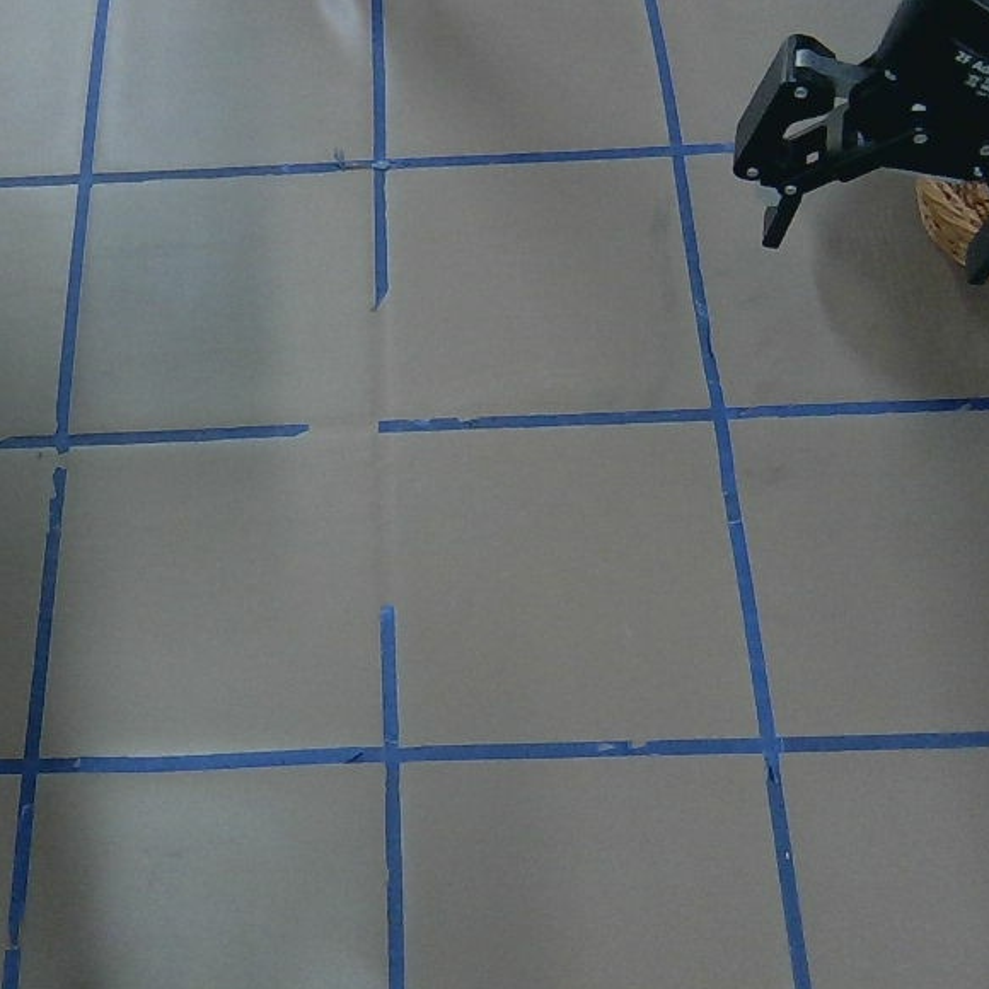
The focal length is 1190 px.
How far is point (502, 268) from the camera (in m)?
0.94
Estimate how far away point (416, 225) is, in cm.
95.4
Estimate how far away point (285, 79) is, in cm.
103.2
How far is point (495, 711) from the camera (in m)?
0.79
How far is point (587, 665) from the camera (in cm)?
80.1
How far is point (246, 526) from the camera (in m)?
0.86
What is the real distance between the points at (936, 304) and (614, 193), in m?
0.26
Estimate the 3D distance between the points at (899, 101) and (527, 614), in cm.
44.8
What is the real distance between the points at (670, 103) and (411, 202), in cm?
23.6
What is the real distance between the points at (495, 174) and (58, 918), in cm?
64.0
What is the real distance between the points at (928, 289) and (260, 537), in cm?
54.0
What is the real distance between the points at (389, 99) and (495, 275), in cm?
19.0
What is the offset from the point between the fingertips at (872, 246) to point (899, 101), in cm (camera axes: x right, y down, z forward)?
-2.9, -4.1, -9.1
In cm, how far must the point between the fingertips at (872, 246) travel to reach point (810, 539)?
33.2
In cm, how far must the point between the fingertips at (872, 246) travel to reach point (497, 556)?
36.1
